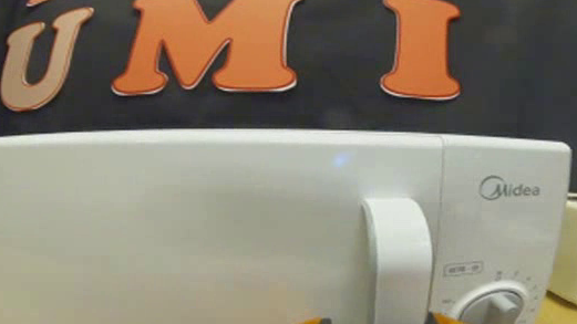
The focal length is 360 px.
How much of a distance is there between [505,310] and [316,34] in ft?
2.02

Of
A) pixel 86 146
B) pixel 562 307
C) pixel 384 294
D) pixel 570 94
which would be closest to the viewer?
pixel 384 294

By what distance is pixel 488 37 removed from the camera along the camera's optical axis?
61.6 centimetres

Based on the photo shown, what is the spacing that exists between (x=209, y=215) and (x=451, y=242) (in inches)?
3.66

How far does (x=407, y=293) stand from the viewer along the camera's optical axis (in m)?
0.11

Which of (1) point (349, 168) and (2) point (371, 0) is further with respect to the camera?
(2) point (371, 0)

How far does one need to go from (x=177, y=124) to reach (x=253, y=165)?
546 mm

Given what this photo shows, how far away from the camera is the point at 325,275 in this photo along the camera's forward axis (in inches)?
4.99

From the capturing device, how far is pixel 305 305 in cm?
12.9

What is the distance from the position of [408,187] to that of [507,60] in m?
0.69

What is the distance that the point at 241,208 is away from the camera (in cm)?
12.7

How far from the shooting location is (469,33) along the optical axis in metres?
0.62

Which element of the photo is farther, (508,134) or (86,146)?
(508,134)

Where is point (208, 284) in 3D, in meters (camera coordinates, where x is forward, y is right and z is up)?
(0.131, -0.033, -0.054)

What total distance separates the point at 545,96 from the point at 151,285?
2.588 ft

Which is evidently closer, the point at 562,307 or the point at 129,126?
the point at 562,307

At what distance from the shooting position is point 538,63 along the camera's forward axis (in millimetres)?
605

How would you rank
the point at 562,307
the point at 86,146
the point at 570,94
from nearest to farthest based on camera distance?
the point at 86,146, the point at 562,307, the point at 570,94

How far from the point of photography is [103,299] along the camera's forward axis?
13.8cm

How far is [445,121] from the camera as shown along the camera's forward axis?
23.97 inches

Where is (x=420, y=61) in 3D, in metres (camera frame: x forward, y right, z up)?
(0.617, 0.243, 0.223)

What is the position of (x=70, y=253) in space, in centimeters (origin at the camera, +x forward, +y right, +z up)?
(13.7, -10.3, -4.4)

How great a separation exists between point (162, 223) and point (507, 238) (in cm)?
13.8
